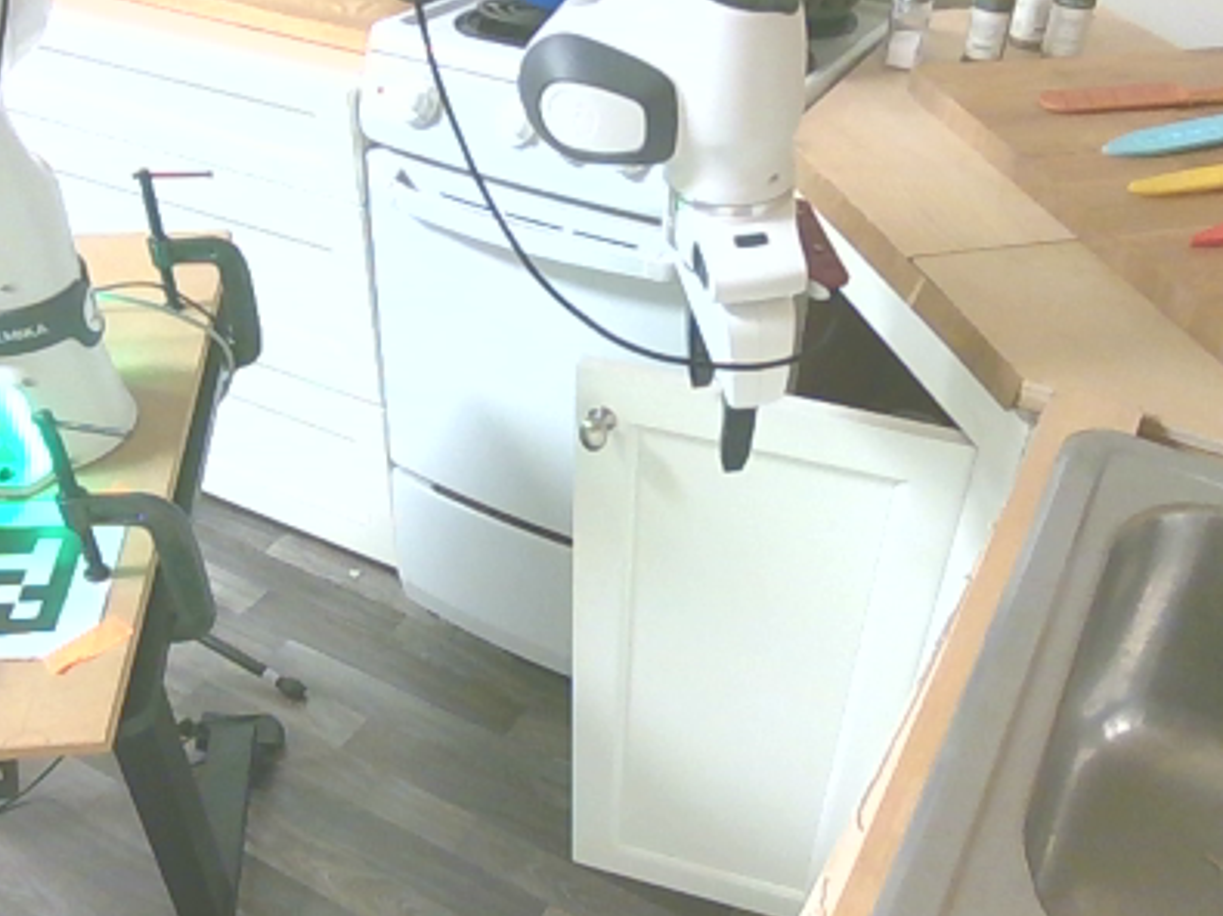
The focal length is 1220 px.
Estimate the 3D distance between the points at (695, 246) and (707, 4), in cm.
14.9
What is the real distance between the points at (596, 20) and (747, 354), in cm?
22.4
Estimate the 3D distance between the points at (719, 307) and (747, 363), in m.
0.041
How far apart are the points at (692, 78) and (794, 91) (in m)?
0.062
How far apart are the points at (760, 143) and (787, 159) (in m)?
0.033
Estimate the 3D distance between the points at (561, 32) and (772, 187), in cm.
16.0
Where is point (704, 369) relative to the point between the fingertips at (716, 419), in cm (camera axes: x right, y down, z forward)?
-0.9, -4.0, 1.6
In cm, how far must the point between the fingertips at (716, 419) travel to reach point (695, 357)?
5.2
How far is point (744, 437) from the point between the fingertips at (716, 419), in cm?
5.9
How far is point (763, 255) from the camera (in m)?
0.763
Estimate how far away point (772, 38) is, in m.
0.701
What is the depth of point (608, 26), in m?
0.727
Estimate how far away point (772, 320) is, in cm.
77.3
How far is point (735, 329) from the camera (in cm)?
77.1
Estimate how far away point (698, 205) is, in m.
0.776
